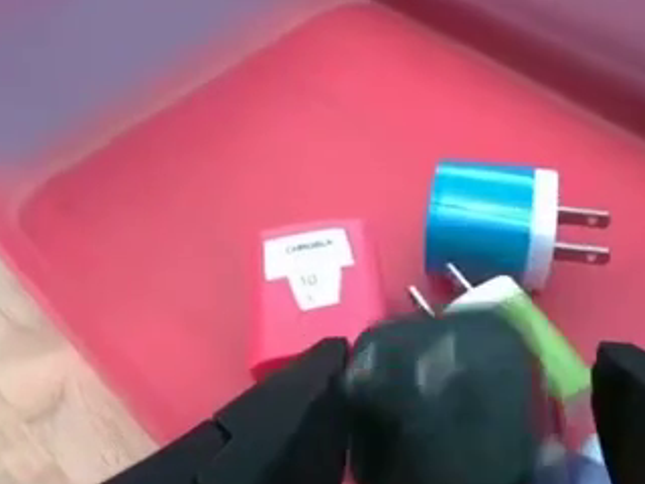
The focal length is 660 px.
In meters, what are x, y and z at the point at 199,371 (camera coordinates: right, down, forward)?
(-0.035, 0.038, 0.196)

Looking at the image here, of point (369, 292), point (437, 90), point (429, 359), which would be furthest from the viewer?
point (437, 90)

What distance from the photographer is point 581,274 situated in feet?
0.644

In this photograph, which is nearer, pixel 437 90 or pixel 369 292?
pixel 369 292

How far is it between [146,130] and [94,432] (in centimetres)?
11.9

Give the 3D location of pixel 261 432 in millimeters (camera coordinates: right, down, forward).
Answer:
(-6, 21, 72)

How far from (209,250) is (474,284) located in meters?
0.089

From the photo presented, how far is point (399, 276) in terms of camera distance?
0.206 meters

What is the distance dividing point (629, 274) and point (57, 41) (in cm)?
20.0

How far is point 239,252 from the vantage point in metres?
0.220

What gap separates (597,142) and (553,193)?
6.6 centimetres

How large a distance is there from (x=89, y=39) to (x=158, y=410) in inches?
5.13

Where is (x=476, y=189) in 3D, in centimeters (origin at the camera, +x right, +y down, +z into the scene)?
(4.3, -1.5, 18.0)

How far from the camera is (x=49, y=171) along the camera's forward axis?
24.9 cm

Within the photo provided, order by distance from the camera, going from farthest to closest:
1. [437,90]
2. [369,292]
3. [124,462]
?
[437,90], [124,462], [369,292]

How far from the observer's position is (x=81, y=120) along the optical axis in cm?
25.0

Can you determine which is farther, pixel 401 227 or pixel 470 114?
pixel 470 114

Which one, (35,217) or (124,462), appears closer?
(124,462)

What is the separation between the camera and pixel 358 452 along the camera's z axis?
10.2 cm

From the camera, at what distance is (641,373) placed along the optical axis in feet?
0.276

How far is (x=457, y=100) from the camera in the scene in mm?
252

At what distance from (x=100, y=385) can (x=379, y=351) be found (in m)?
0.119

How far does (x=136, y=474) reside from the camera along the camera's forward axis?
0.212 ft
